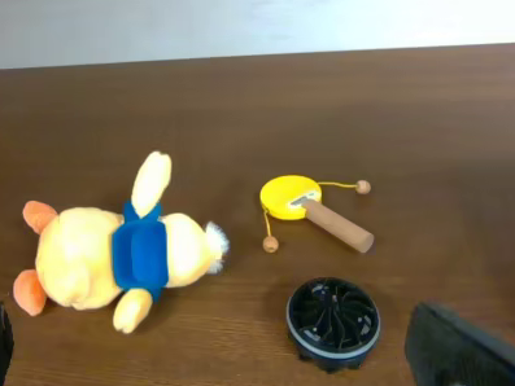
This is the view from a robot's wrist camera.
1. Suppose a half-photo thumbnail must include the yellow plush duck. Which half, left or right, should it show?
left
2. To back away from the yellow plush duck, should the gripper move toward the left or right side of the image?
right
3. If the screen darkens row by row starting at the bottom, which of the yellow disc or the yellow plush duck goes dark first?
the yellow plush duck
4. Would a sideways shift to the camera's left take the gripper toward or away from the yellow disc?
away from
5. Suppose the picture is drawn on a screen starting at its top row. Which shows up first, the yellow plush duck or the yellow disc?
the yellow disc
